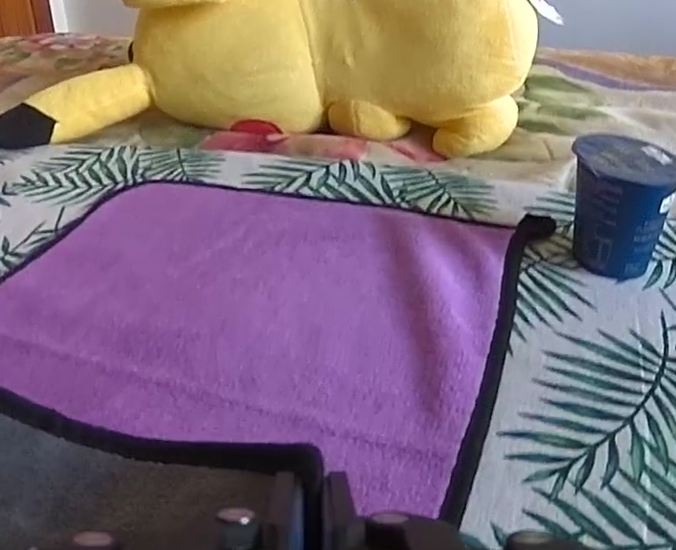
**Question:** Between the spot at (60, 129) and the spot at (152, 282), what's the distance (meters)?
**Answer:** 0.286

**Question:** Between the spot at (430, 118) and the spot at (647, 205), what's the distance (meters)?
**Answer:** 0.265

**Question:** Between the spot at (264, 347) and the spot at (397, 189), what's the distance (meters)?
**Answer:** 0.182

**Question:** Tell me how far into the scene the spot at (397, 189) sits, measured from the camera. Report lengths in meters.
**Answer:** 0.437

**Question:** Find the distance between the spot at (264, 347) and the camera. Report lengths in meters.
**Answer:** 0.296

